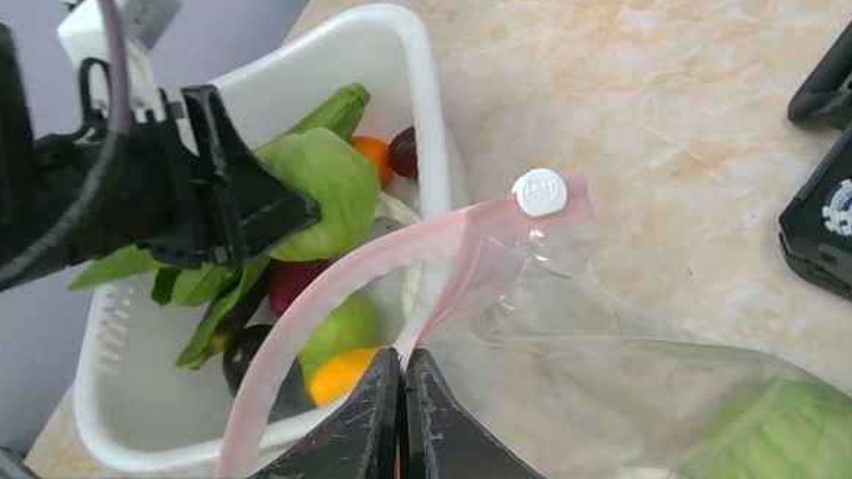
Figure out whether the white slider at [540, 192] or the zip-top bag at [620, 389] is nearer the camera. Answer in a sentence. For the zip-top bag at [620, 389] versus the white slider at [540, 192], closer to the camera is the white slider.
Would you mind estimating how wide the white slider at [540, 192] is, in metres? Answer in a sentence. To fit around the white slider at [540, 192], the fingers should spread 0.016 metres.
